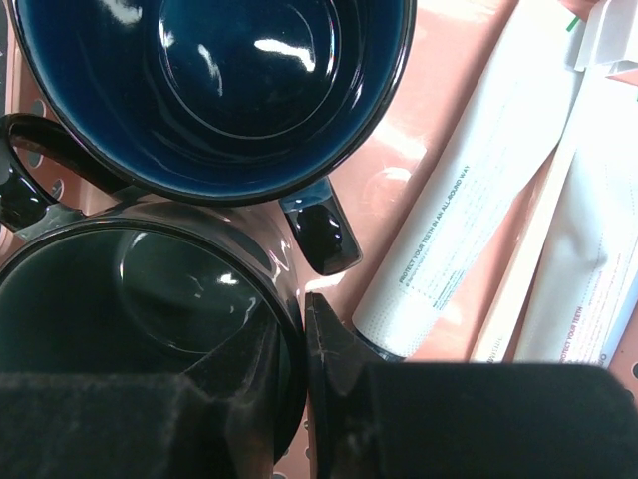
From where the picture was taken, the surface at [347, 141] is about 4.1 inches away.
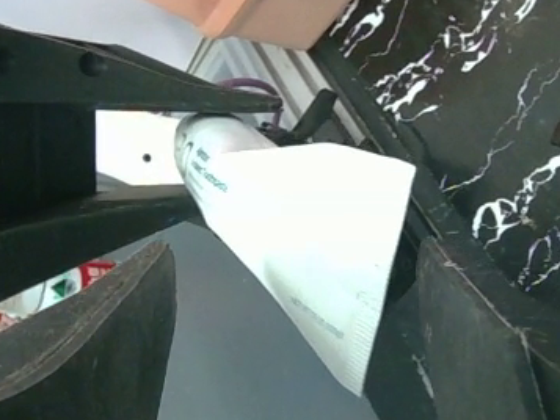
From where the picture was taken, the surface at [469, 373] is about 4.1 inches away.
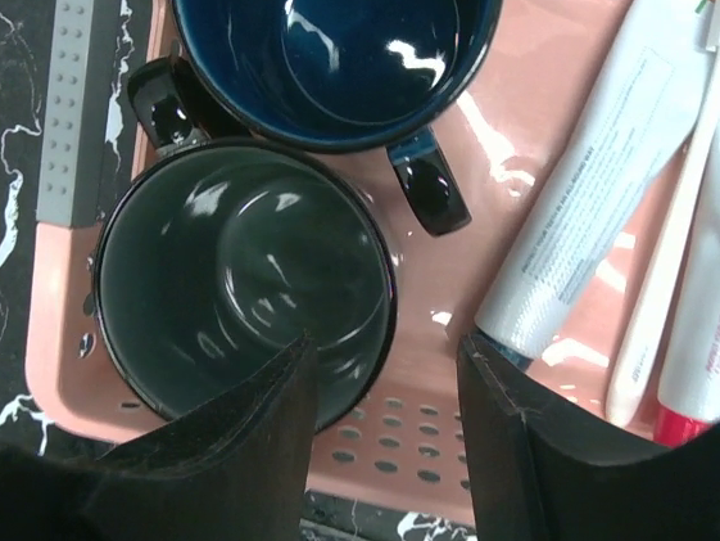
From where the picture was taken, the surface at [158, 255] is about 7.0 inches away.
